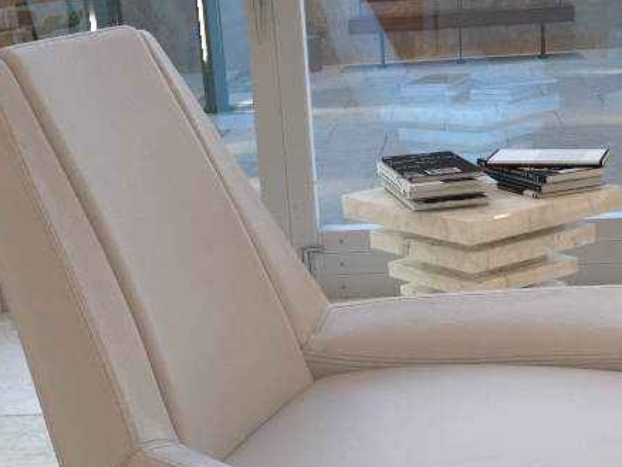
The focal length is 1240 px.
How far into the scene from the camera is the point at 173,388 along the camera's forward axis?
1689mm

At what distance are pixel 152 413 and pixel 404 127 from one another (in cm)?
251

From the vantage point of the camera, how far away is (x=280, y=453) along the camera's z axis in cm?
175

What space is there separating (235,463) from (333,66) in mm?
2410

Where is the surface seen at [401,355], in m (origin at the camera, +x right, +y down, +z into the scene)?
(0.15, 0.20, 2.04)

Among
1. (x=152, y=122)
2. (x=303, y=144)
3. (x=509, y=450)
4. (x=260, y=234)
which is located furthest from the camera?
(x=303, y=144)

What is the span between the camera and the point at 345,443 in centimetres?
174

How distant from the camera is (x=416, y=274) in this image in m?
3.09

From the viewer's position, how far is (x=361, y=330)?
2066 mm

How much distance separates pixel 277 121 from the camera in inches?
157

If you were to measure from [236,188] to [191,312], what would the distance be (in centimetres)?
29

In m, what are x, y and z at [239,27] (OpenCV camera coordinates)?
(-0.22, -0.63, 4.00)

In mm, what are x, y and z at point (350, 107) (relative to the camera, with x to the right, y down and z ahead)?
(125, -393, 4018)

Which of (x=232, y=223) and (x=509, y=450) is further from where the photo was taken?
(x=232, y=223)

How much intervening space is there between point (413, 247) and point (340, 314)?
0.95 m

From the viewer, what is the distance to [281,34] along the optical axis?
12.9 ft

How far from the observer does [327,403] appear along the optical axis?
1.93m

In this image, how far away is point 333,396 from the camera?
196cm

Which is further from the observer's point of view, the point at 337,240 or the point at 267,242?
the point at 337,240

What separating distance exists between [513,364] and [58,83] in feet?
2.74

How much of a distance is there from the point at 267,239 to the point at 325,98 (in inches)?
79.6

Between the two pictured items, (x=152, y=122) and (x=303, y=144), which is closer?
(x=152, y=122)

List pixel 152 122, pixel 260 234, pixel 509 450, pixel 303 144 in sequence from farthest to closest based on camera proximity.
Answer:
pixel 303 144, pixel 260 234, pixel 152 122, pixel 509 450
